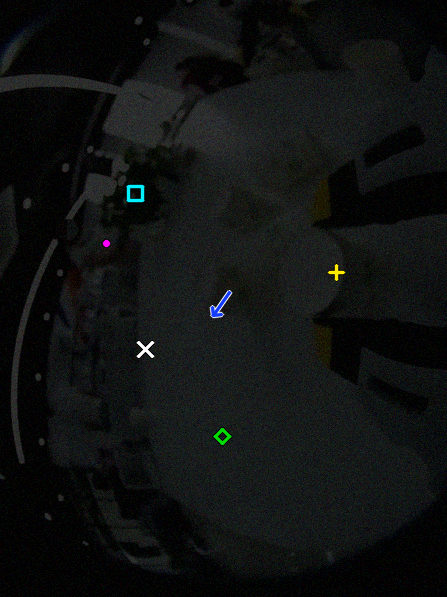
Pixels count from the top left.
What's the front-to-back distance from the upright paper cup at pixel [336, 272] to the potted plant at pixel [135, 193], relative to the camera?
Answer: 50.4 cm farther.
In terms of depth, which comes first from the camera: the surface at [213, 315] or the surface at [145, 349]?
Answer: The surface at [213, 315] is the nearer one.
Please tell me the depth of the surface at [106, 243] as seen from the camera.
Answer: Approximately 128.5 cm.
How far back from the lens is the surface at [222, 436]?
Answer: Its depth is about 25.7 cm.
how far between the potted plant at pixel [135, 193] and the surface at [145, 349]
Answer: ~61.6 cm
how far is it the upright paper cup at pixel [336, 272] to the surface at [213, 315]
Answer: It comes to 27.7 cm.
